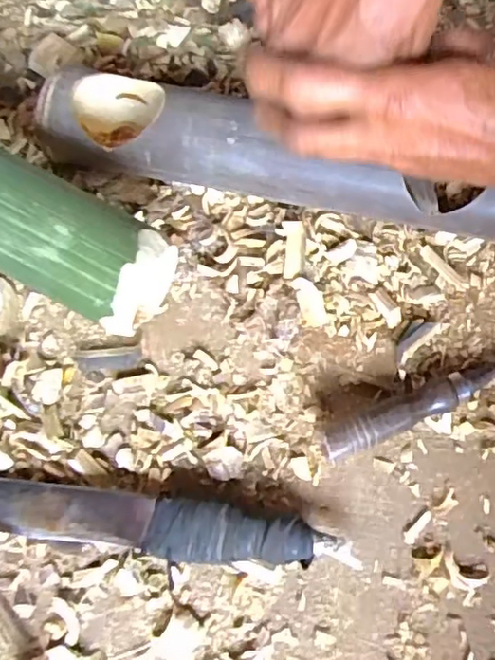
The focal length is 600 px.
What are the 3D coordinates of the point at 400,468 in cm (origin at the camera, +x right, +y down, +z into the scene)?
(10.7, 9.3, 42.8)

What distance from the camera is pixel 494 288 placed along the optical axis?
452mm

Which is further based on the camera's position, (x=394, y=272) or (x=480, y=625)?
(x=394, y=272)

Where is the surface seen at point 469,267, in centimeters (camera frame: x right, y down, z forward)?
(17.3, -5.0, 45.5)

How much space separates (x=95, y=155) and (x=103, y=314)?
154mm

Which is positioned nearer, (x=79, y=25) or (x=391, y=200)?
(x=391, y=200)

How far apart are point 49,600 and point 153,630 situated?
0.222 feet

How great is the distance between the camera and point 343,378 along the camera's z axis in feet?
1.46

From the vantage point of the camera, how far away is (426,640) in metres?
0.40

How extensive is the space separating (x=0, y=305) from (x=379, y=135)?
30.8 centimetres

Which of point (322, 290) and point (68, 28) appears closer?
point (322, 290)

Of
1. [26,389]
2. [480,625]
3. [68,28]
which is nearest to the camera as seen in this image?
[480,625]

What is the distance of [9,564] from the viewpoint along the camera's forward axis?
1.369ft

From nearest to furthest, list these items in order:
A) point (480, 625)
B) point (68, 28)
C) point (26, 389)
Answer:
point (480, 625)
point (26, 389)
point (68, 28)

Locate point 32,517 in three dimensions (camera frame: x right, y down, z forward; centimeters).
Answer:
(-13.4, 11.5, 41.2)

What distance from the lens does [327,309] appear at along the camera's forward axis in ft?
1.47

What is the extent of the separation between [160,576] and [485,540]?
0.21m

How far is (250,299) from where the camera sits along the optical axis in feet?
1.49

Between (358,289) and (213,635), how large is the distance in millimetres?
245

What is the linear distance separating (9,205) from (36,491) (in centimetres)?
18.7

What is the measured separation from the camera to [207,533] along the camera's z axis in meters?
0.40

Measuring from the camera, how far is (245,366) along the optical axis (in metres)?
0.45

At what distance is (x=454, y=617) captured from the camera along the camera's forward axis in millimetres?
404
